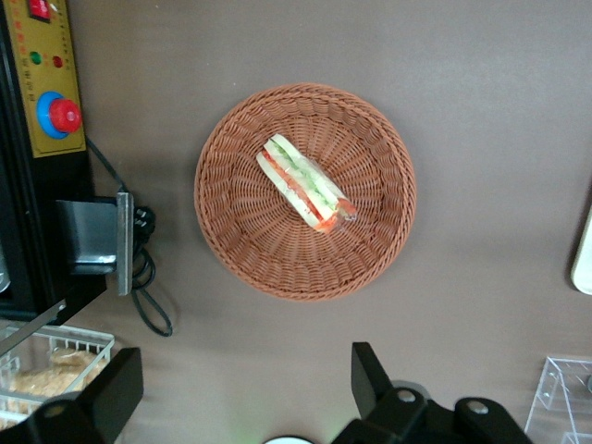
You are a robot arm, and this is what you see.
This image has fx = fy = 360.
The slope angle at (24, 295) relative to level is 7°.
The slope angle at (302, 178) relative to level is 48°.
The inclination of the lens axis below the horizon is 72°.
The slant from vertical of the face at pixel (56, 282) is 1°.
